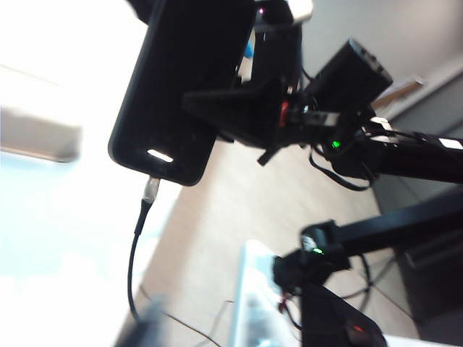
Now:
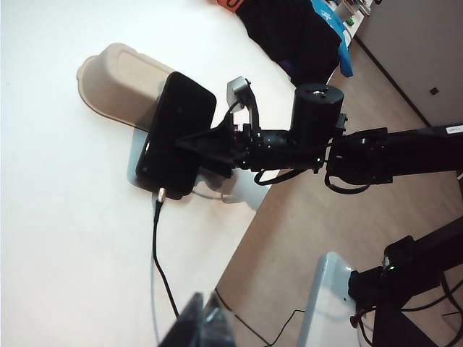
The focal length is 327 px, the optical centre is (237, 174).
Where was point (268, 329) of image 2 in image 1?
[203, 321]
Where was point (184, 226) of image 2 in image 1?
[80, 248]
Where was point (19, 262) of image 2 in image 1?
out of view
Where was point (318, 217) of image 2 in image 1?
[242, 201]
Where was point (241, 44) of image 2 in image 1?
[133, 27]
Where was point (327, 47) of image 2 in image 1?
hidden
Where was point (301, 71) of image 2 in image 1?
hidden
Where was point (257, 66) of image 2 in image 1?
hidden
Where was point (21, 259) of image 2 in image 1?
out of view
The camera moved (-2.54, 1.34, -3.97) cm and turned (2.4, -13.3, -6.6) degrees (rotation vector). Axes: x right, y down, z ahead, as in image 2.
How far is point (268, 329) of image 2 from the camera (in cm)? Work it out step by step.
Same point in image 1: (203, 321)
Lens distortion: small
With the camera's turn undone = (203, 321) rotated by (-2.4, 13.3, 6.6) degrees = (261, 337)
Shift in y = 337 - 329 = 8 px, too small to triangulate
Depth by eye ≈ 139.7 cm
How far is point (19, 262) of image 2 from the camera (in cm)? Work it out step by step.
Same point in image 1: out of view, so can't triangulate
Depth by eye ≈ 30.3 cm
